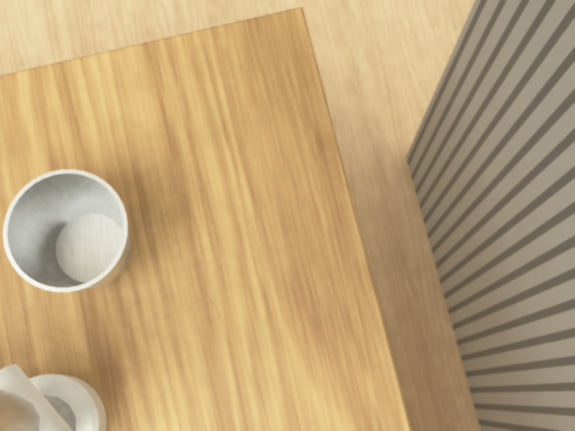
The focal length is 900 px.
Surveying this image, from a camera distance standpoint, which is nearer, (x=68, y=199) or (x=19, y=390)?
(x=19, y=390)

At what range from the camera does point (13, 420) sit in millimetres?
492

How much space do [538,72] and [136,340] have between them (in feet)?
1.28

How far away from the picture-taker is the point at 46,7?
1.48m

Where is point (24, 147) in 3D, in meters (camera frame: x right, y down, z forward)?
(-0.215, -0.056, 0.735)

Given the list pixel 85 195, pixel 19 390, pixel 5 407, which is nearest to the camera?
pixel 5 407

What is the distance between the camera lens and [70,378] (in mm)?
671

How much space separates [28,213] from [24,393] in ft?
0.49

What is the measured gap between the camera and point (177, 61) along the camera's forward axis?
74.8cm

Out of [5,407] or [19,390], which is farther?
[19,390]

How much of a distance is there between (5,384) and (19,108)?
0.879ft

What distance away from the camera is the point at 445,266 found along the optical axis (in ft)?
4.29

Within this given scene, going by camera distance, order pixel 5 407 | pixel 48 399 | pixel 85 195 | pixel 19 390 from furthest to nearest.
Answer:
pixel 85 195 → pixel 48 399 → pixel 19 390 → pixel 5 407

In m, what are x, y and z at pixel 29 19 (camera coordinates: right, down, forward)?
(-0.427, -0.324, 1.480)

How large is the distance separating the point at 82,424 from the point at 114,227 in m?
0.16

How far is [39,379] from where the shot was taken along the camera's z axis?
663 mm

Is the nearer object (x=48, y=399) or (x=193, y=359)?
(x=48, y=399)

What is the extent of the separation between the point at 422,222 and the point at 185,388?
776mm

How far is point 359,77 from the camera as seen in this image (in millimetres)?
1452

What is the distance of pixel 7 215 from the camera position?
63.8 centimetres

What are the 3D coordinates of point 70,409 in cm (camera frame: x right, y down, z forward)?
(-15.9, 14.2, 65.4)

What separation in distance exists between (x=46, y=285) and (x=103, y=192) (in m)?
0.08

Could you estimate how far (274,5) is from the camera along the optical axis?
1479 millimetres
